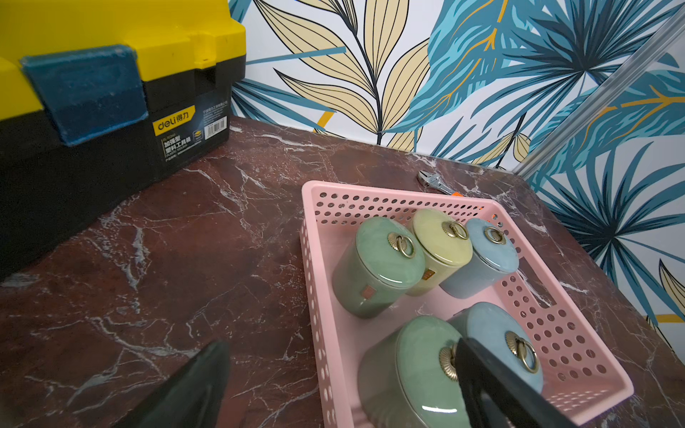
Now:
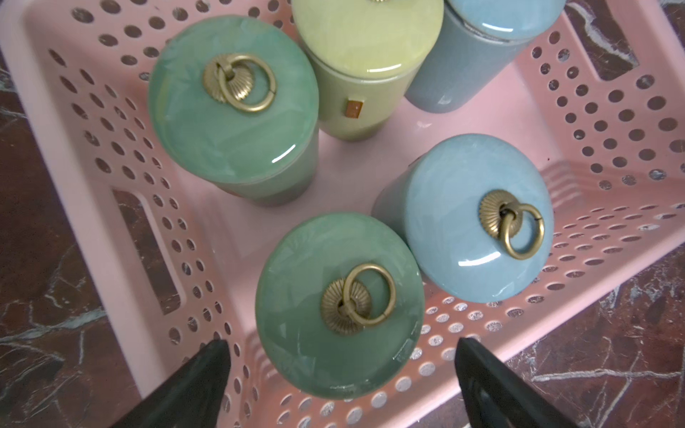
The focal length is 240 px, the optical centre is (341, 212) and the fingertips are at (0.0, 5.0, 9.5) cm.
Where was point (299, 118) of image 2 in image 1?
[421, 266]
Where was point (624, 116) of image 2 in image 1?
[558, 330]
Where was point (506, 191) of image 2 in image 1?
[516, 334]
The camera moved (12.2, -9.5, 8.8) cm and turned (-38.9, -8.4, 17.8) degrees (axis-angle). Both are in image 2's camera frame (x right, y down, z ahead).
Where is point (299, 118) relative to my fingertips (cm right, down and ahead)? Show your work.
Same point in image 1: (421, 266)
Lens distortion: small
Without the rotation = (421, 266) rotated by (38.9, 8.4, -17.8) degrees = (463, 52)
Parallax in x = 463 - 299 = 164 px
Pixels from centre = 463 - 341 = 122 px
Depth = (focal length × move right - pixels from centre × move ahead) / parallax = (240 × 12.2 - 122 × 8.8) / 164 = (2928 - 1073.6) / 164 = 1854.4 / 164 = 11.3 cm
Right of the camera ≈ -2.0 cm
Down from the camera ≈ -4.2 cm
Offset = (right, down, depth) - fingertips = (-2.0, -4.2, 11.3) - (0.0, 5.0, 9.5) = (-2.0, -9.2, 1.8) cm
Between the fingers? no
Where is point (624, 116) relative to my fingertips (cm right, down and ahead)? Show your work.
Same point in image 1: (558, 330)
Lens distortion: small, but non-square pixels can throw off triangulation
Depth ≈ 17.4 cm
Right of the camera ≈ 20.6 cm
Down from the camera ≈ -6.6 cm
Offset = (right, down, depth) - fingertips = (20.6, -6.6, 17.4) - (0.0, 5.0, 9.5) = (20.6, -11.6, 7.9) cm
Between the fingers? no
